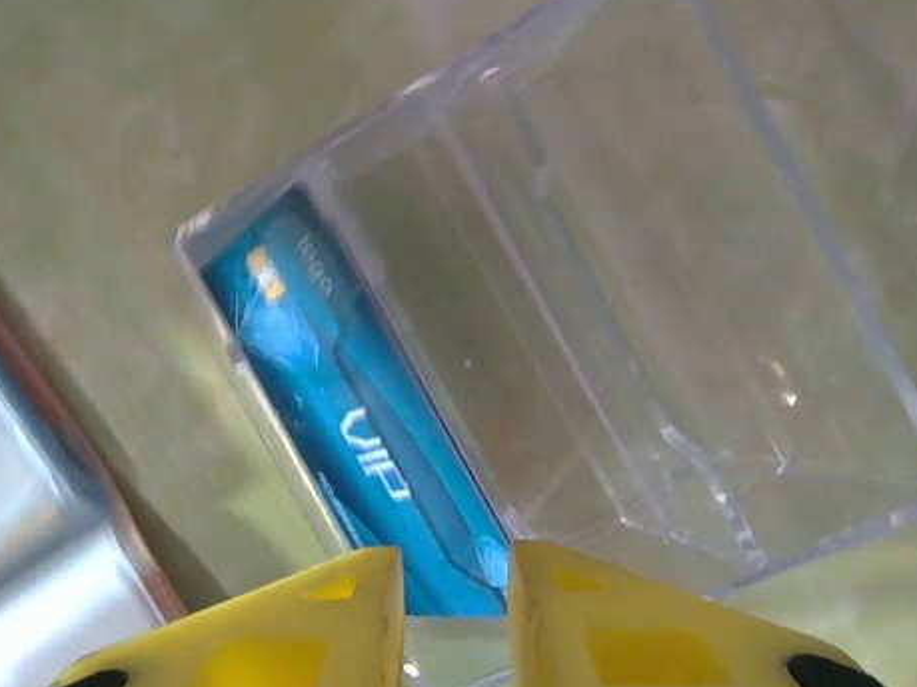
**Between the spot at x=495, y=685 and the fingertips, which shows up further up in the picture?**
the fingertips

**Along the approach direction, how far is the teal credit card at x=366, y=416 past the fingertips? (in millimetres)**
61

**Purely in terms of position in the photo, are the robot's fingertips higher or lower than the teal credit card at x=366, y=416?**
lower

